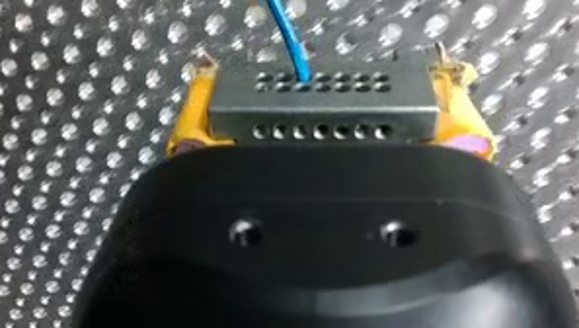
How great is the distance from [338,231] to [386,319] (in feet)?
0.046

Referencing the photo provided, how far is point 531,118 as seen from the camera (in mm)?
266

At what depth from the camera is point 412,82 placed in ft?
0.406

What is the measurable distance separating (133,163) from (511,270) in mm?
276

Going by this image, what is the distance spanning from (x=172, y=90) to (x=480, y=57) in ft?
0.494

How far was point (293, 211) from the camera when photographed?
8.1cm

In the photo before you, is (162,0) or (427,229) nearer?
(427,229)

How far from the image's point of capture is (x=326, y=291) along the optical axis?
2.74 inches

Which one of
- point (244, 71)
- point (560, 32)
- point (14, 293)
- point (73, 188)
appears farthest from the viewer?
point (14, 293)

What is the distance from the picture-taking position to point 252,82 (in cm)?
12.6

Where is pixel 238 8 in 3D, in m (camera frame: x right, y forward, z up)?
(-0.024, 0.271, 0.072)

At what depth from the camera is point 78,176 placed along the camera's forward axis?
1.109 ft

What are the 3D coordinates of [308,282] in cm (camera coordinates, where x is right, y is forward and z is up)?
(0.2, 7.1, -1.4)

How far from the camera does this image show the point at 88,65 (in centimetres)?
30.2

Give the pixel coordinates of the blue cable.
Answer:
[273, 6]

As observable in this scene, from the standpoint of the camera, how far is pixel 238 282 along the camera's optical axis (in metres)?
0.072

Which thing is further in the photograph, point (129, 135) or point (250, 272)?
point (129, 135)

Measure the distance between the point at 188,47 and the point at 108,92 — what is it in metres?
0.054
